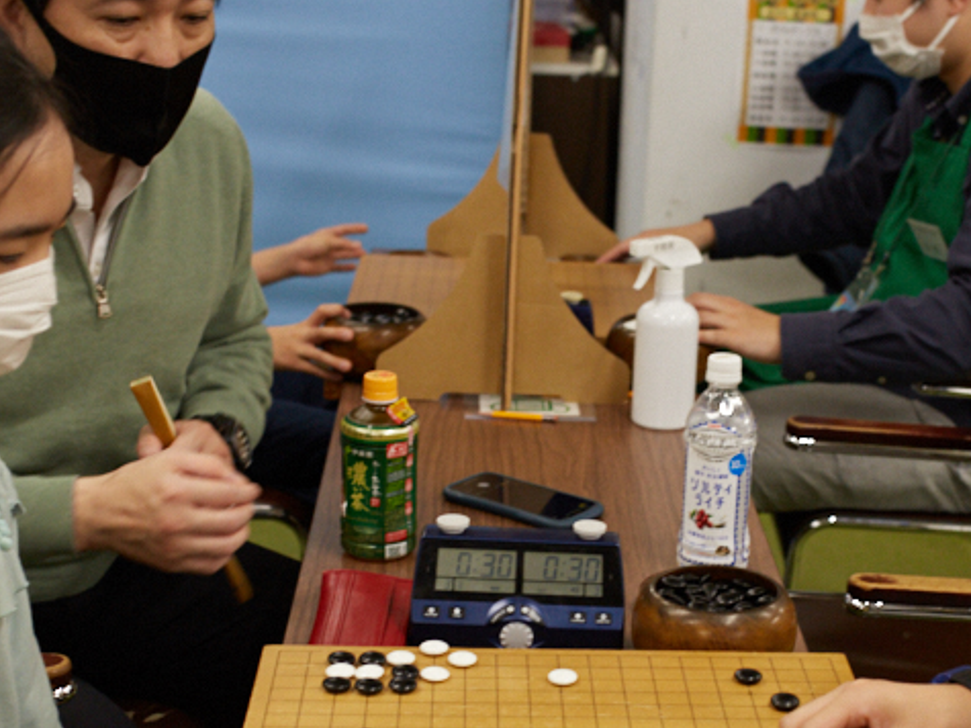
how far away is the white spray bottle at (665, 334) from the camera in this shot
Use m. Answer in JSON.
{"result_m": 2.13}
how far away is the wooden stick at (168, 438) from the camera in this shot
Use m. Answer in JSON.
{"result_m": 1.78}
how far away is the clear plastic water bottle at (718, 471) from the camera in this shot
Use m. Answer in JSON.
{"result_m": 1.78}
